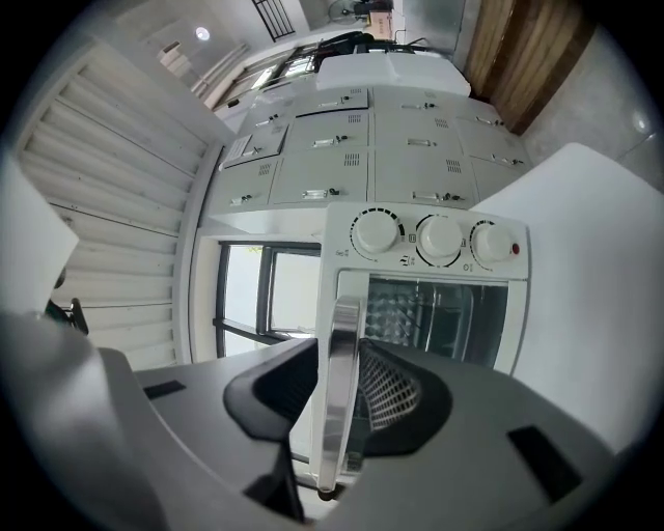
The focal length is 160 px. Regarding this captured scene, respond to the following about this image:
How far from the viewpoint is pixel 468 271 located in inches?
5.07

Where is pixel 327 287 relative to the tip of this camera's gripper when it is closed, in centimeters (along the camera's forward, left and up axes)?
(4.6, 0.2, 3.1)

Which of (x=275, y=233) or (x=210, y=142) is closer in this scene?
(x=275, y=233)

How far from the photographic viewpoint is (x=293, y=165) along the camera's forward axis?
2.136ft

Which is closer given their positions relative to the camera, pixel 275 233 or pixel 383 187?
pixel 383 187

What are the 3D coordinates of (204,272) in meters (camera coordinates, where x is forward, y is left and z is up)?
(1.404, 1.412, -0.074)

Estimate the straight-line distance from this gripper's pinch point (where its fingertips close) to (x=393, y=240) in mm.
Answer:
98

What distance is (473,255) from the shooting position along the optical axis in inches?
5.10

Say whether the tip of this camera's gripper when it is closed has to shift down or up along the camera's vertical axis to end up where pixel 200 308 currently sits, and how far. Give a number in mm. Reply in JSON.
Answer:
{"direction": "down", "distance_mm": 411}

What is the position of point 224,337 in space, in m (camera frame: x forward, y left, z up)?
(1.553, 1.334, -0.865)

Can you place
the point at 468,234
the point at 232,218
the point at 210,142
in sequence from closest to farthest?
the point at 468,234
the point at 232,218
the point at 210,142

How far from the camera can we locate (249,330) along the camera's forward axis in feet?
4.645

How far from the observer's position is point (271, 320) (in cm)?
146.6

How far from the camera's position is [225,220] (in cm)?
81.7

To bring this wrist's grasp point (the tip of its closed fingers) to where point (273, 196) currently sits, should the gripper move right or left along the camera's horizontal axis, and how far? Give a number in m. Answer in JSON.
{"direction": "left", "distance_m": 0.279}

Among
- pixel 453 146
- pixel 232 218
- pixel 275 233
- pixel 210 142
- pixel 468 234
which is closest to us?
pixel 468 234

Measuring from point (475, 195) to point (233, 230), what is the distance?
5.394 ft

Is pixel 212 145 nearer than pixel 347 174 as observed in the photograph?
No

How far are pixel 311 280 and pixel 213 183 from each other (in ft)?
5.301

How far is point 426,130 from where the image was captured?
54.1 cm

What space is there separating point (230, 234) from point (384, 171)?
4.364ft

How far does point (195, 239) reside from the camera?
133.8 cm

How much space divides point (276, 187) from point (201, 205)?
4.751 ft

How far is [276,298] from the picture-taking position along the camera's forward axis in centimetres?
150.4

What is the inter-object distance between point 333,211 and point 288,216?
63.2cm

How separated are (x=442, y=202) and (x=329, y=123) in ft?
2.178

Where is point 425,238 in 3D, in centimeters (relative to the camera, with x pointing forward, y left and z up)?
(13.1, -8.2, 2.5)
